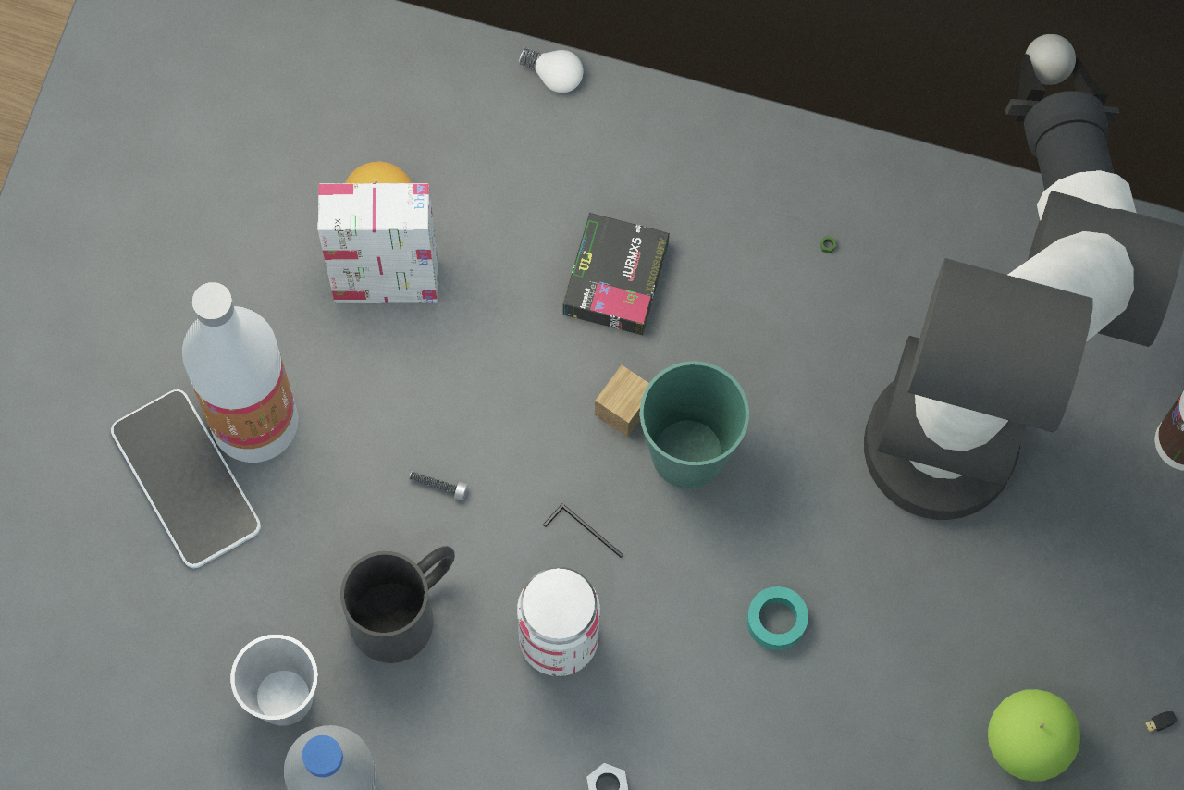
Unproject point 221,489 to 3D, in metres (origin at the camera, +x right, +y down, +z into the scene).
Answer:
(-0.318, 0.081, 2.288)

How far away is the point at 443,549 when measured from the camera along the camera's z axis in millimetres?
2200

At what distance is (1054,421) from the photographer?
1888mm

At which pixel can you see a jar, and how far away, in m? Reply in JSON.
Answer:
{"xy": [558, 621], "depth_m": 2.135}

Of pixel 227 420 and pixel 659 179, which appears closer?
pixel 227 420

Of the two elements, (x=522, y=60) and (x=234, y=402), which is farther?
(x=522, y=60)

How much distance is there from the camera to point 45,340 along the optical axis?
7.668 feet

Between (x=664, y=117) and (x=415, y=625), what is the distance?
544 mm

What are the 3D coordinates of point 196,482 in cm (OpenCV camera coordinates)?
(-34.0, 7.5, 229.0)

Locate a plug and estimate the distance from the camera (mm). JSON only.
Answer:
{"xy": [1161, 722], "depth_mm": 2238}

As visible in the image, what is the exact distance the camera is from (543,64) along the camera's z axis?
2393mm

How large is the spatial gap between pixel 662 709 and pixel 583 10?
2.499 ft

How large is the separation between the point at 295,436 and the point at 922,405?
1.826 ft

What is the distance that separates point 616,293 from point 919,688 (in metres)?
0.429

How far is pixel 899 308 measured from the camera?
2357mm

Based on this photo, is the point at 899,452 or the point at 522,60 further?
the point at 522,60

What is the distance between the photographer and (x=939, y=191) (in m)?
2.392

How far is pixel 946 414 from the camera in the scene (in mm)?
2049

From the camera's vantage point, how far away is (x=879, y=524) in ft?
7.527
